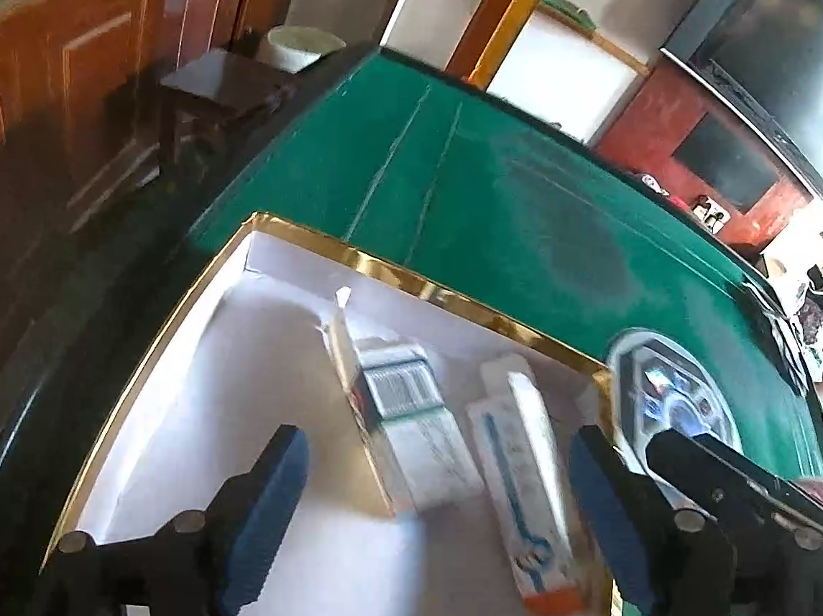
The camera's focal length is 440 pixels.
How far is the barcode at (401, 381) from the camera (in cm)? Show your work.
True size ≈ 2.3 cm
Edge pixels: (397, 365), (410, 412)
Size in pixels = √((410 - 397)² + (412 - 365)²) = 49 px
Distance from the camera = focal length × true size / size in pixels = 440 × 2.3 / 49 = 20.7 cm
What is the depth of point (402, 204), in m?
0.335
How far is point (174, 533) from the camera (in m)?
0.068
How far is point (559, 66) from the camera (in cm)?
132.7
